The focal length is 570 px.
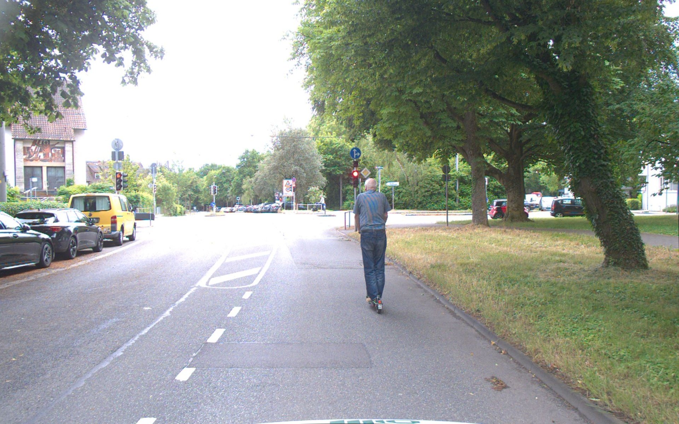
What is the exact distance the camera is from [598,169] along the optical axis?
9629mm

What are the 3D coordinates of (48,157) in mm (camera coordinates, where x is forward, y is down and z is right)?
(57916, -4981, -30069)

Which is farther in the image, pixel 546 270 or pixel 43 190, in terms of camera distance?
pixel 43 190

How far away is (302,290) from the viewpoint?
1037 centimetres

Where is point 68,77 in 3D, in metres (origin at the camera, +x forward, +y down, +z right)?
(13.14, -2.87, -6.36)

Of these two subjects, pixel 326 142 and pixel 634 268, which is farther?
pixel 326 142

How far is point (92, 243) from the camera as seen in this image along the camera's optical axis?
18246 mm

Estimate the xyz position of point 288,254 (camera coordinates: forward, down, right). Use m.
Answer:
(17.52, 1.35, -1.72)

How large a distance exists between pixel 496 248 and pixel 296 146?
56.2 meters

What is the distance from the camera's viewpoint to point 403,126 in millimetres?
25610

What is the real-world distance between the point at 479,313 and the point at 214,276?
641 centimetres

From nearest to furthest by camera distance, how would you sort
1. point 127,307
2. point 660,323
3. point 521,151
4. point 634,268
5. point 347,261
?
point 660,323 < point 127,307 < point 634,268 < point 347,261 < point 521,151

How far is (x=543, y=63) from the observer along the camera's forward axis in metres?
9.53

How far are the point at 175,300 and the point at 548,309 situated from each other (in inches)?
222

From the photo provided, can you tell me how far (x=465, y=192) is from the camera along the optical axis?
204 ft

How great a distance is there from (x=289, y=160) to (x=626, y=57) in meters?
67.4

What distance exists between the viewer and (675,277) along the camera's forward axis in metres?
9.10

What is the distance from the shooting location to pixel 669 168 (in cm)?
600

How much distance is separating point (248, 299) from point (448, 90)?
5.23 meters

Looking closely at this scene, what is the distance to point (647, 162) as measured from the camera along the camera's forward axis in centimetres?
614

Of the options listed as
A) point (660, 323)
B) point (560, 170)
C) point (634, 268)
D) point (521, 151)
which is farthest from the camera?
point (521, 151)

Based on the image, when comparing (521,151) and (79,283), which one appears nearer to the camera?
(79,283)

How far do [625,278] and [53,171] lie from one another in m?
60.2
